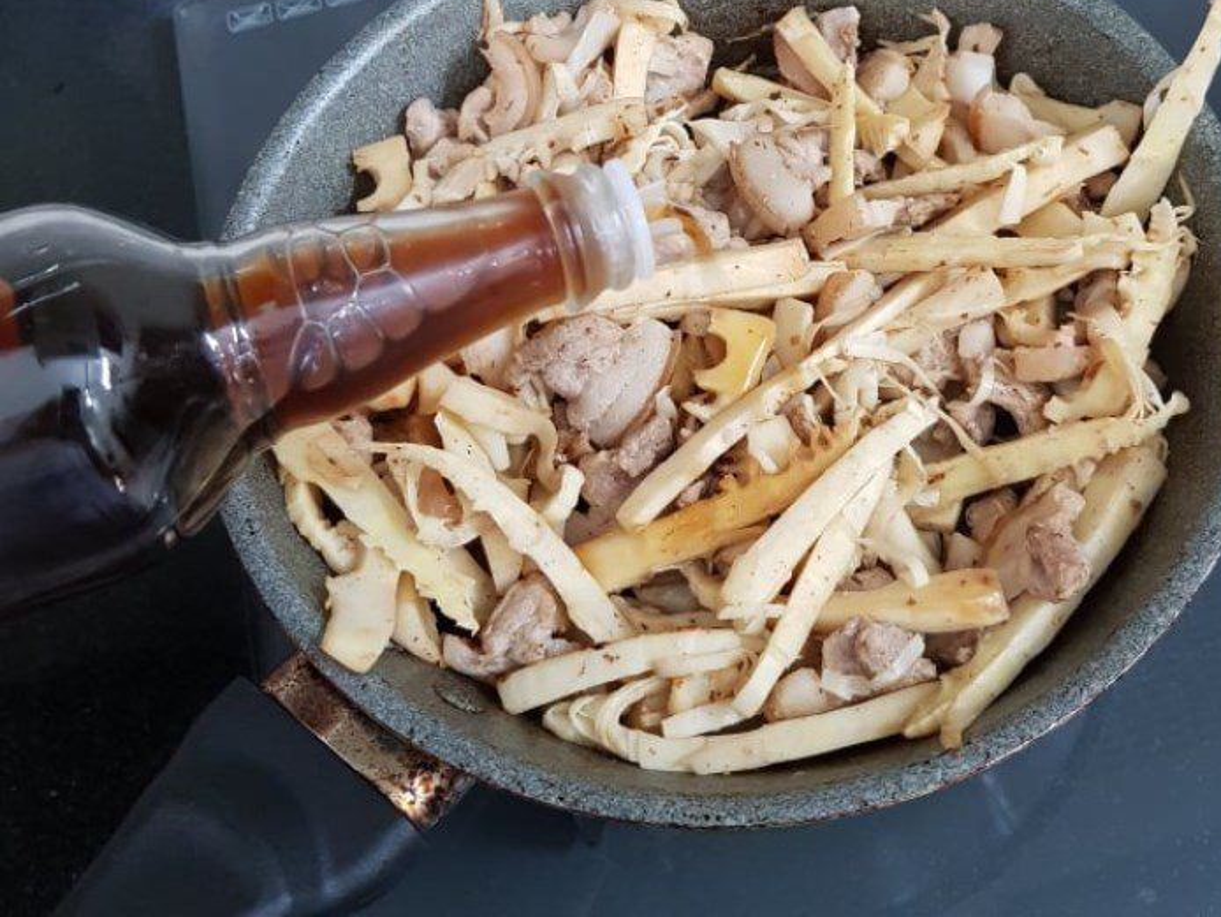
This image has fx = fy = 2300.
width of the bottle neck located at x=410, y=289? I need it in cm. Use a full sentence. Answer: The span of the bottle neck located at x=410, y=289 from edge to edge is 3.5 cm.
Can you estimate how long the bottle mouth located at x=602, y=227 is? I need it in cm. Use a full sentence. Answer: The estimated length of the bottle mouth located at x=602, y=227 is 2.9 cm.
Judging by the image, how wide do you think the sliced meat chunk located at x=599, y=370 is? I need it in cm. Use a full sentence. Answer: The width across the sliced meat chunk located at x=599, y=370 works out to 3.2 cm.
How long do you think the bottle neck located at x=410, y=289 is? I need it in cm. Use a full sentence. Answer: In real life, the bottle neck located at x=410, y=289 is about 10.4 cm long.
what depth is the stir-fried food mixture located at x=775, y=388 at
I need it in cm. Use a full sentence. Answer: From where the picture was taken, the stir-fried food mixture located at x=775, y=388 is about 57.6 cm away.
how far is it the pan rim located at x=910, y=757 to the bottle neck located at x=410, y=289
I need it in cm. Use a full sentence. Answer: The distance separating the pan rim located at x=910, y=757 and the bottle neck located at x=410, y=289 is roughly 16.1 cm.
